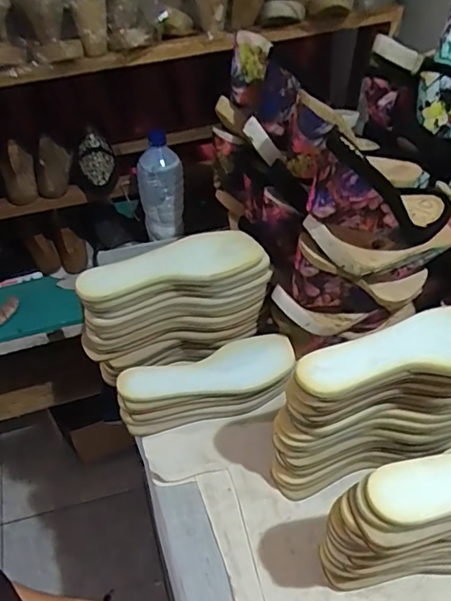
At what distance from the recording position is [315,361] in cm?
49.9

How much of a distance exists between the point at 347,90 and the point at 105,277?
2.844 ft

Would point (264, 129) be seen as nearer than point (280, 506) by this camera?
No

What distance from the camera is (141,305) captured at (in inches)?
25.65

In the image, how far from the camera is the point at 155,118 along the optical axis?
1.067 m

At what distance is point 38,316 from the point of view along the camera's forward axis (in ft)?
3.408

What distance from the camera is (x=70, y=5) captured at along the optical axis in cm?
72.1

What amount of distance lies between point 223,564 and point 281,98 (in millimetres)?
564

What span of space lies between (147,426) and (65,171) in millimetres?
588

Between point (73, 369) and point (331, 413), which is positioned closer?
point (331, 413)

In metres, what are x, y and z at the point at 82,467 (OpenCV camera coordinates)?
(-0.406, 0.474, 1.413)

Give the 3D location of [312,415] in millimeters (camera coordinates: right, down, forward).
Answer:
(87, 116, 513)

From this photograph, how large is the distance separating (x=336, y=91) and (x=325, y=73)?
70 millimetres

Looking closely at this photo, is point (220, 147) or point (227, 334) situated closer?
point (227, 334)

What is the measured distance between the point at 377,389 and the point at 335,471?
0.150 m

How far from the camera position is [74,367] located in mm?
1393

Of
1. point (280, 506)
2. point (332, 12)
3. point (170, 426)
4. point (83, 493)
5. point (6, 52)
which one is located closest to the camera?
point (280, 506)

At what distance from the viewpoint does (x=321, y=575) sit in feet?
1.788

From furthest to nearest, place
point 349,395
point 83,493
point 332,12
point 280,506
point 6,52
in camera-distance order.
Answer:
point 83,493
point 332,12
point 6,52
point 280,506
point 349,395

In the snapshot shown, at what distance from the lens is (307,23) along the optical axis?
910 millimetres

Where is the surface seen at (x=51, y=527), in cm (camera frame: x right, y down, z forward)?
(-47.7, 62.1, 134.0)

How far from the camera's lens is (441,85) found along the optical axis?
0.741m

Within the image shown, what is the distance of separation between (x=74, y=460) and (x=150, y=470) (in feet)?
2.930
